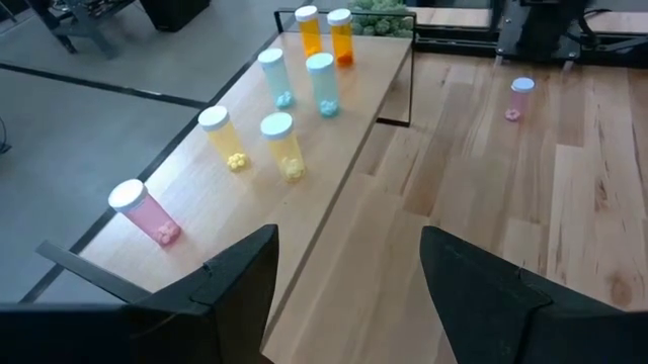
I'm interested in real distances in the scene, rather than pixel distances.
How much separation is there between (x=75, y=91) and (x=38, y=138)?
53.3 cm

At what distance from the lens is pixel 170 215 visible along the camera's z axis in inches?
11.96

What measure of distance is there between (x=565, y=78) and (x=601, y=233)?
29.7 centimetres

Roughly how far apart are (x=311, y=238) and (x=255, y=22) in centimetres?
298.4

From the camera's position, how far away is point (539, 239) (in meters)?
0.38

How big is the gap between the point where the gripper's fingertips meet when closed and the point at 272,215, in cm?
18.4

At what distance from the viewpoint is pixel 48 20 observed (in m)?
2.90

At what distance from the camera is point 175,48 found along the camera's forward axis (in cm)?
275.6

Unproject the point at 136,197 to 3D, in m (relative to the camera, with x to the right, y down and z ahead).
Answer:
(-0.140, 0.009, 0.240)

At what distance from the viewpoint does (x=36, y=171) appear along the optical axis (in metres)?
2.00

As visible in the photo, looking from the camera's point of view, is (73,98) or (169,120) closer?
(169,120)

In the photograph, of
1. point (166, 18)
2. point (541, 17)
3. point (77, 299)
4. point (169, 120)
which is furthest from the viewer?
point (166, 18)

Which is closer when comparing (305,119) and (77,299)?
(305,119)

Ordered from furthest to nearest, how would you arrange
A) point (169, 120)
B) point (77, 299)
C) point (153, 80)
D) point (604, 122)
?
point (153, 80) → point (169, 120) → point (77, 299) → point (604, 122)

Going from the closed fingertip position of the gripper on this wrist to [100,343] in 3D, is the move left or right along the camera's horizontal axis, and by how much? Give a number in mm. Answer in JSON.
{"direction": "left", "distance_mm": 34}

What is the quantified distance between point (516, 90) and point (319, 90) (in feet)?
1.01

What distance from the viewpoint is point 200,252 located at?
274mm

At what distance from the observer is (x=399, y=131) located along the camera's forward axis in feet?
1.73

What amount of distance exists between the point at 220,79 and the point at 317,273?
2.24 m

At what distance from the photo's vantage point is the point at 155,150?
1.93 meters

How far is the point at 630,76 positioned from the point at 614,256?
1.128ft

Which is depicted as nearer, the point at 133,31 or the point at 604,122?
the point at 604,122

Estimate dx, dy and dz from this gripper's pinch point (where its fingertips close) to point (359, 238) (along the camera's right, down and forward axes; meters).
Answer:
(0.033, 0.049, 0.312)

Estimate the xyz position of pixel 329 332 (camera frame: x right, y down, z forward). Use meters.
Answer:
(0.004, 0.161, 0.357)

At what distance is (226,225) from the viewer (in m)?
0.29

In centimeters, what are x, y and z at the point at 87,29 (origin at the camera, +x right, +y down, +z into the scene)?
(-206.3, -134.3, 280.1)

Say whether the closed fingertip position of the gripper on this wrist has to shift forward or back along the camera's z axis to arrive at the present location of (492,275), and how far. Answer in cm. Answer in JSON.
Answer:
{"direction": "back", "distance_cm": 3.8}
